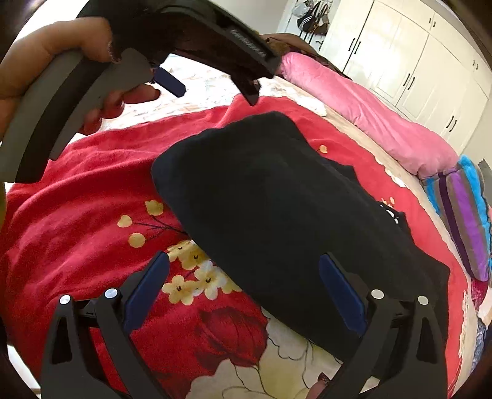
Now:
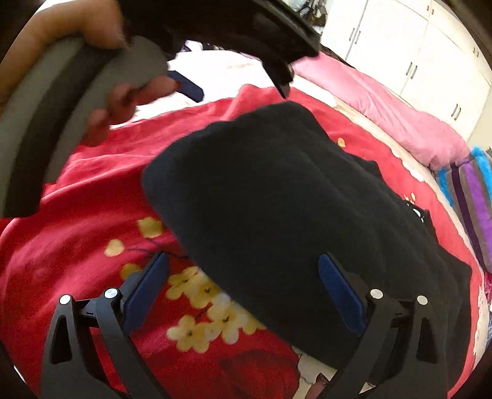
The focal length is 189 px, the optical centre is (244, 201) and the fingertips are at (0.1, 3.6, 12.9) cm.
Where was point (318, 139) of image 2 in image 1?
[299, 145]
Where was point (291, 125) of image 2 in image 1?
[275, 133]
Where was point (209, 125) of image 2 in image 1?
[205, 130]
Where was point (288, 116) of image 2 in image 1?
[273, 125]
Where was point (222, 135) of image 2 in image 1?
[213, 140]
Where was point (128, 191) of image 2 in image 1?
[138, 179]
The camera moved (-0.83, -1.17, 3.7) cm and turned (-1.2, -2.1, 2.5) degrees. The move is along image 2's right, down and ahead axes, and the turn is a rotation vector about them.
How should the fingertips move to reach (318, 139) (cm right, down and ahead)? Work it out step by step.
Same point in image 1: (299, 145)
Lens distortion: too large to triangulate
Depth ≈ 18.3 cm
Right of the camera ≈ 7.9 cm
Down from the camera ≈ -6.7 cm
Offset = (right, down, depth) − fingertips = (7.9, -6.7, 18.3) − (0.1, 3.6, 12.9) = (7.8, -10.3, 5.4) cm
Between the fingers? no
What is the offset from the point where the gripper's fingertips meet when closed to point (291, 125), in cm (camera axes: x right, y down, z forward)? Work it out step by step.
Same point in image 1: (275, 133)
Lens distortion: too large to triangulate
Depth ≈ 17.8 cm
Right of the camera ≈ 4.9 cm
Down from the camera ≈ -7.9 cm
Offset = (right, down, depth) − fingertips = (4.9, -7.9, 17.8) − (0.1, 3.6, 12.9) = (4.8, -11.5, 4.9) cm
Between the fingers? no
